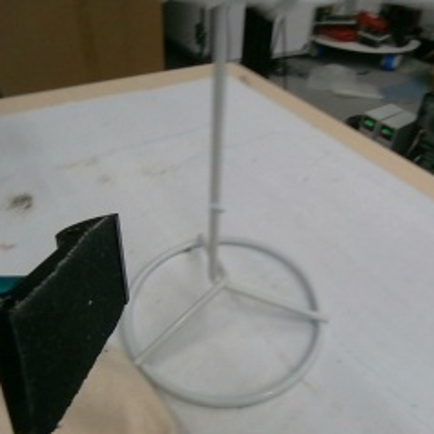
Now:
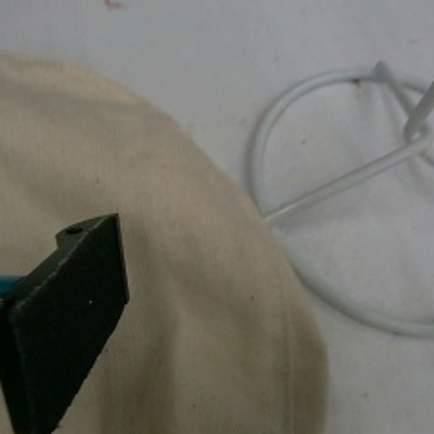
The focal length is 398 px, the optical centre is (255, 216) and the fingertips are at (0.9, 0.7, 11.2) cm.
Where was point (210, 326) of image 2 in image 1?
out of view
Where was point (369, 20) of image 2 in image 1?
[189, 207]
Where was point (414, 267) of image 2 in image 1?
[245, 360]
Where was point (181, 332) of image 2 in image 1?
out of view
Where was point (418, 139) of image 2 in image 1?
[220, 279]
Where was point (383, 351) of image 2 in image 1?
[232, 422]
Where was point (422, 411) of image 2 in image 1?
out of view
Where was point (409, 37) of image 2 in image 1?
[219, 210]
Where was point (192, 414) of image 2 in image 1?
out of view
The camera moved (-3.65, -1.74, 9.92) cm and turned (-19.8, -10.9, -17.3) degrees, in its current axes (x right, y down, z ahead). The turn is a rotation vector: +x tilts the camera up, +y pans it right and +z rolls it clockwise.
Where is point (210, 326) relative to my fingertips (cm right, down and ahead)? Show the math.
Match in image 1: out of view, so can't triangulate
Estimated depth ≈ 12.1 cm
Right of the camera = (x − centre x) × depth / focal length = (210 − 255) × 12.1 / 398 = -1.4 cm
Down from the camera = (y − centre y) × depth / focal length = (326 − 216) × 12.1 / 398 = 3.3 cm
Offset = (right, down, depth) − fingertips = (-1.4, 3.3, 12.1) − (0.9, 0.7, 11.2) = (-2.3, 2.6, 0.9) cm
Between the fingers? no
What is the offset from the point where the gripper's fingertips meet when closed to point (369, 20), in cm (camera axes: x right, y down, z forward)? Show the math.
Match in image 1: (189, 207)
Lens distortion: small
Corrected for the turn = (189, 207) rotated by (19.8, 10.9, 17.3) degrees = (291, 56)
Parallax in x = 291 − 369 = -78 px
Pixels from centre = 291 − 255 = 36 px
Depth = (focal length × move right − pixels from centre × move ahead) / parallax = (398 × (-3.65) − 36 × 9.92) / (-78) = (-1452.7 − 357.12) / (-78) = -1809.82 / (-78) = 23.2 cm
Right of the camera = (x − centre x) × depth / focal length = (369 − 255) × 23.2 / 398 = 6.6 cm
Down from the camera = (y − centre y) × depth / focal length = (20 − 216) × 23.2 / 398 = -11.4 cm
Offset = (right, down, depth) − fingertips = (6.6, -11.4, 23.2) − (0.9, 0.7, 11.2) = (5.7, -12.1, 12.0) cm
Between the fingers? no
